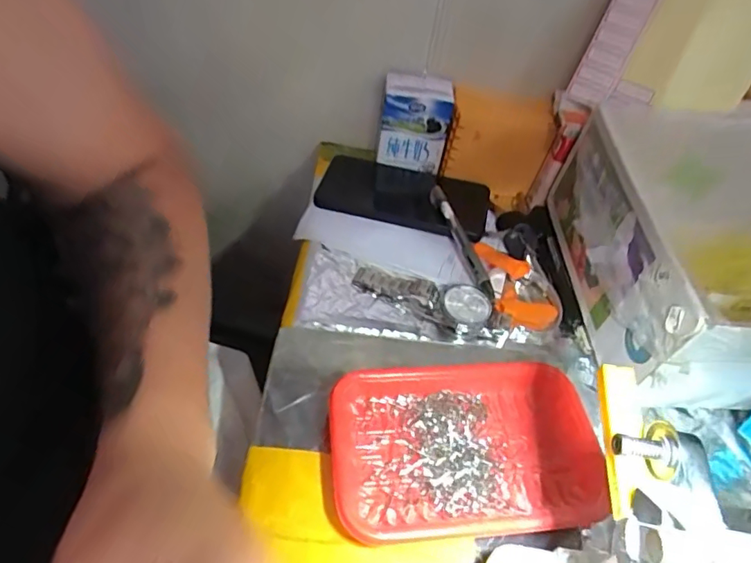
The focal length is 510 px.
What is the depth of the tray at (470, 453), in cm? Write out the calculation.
Endpoints: (329, 464), (601, 448)
Actual size ≈ 17.3 cm
Apparent size = √((601 - 329)² + (464 - 448)²) = 272 px
Distance = focal length × actual size / apparent size = 510 × 17.3 / 272 = 32.4 cm
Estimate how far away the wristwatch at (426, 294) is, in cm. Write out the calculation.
Endpoints: (352, 284), (494, 312)
Actual size ≈ 12.1 cm
Apparent size = √((494 - 352)² + (312 - 284)²) = 145 px
Distance = focal length × actual size / apparent size = 510 × 12.1 / 145 = 42.6 cm
